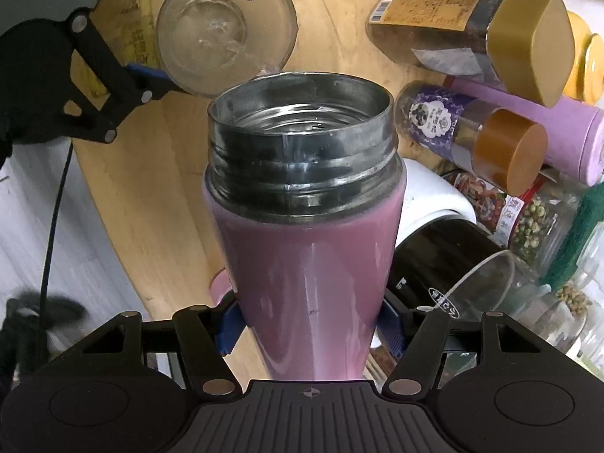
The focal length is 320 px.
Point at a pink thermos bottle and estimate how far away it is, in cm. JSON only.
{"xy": [306, 176], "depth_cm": 6.0}
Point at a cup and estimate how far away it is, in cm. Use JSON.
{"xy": [227, 22], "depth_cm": 12.1}
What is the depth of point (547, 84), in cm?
13.5
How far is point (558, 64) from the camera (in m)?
0.132
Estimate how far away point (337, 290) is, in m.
0.078
